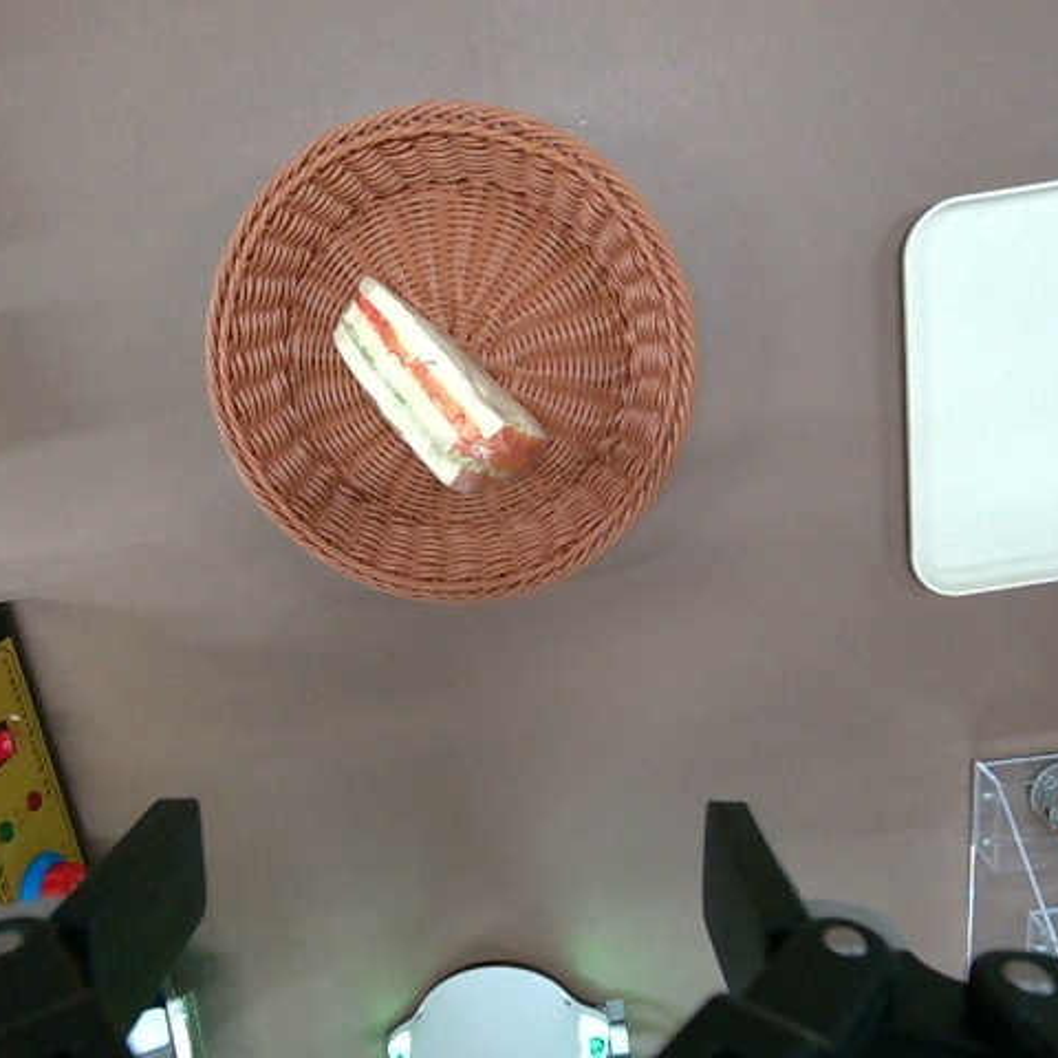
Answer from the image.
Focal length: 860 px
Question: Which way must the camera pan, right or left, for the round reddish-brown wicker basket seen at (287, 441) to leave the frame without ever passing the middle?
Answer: right

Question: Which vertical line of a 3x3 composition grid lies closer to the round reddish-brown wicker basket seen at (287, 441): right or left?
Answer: left

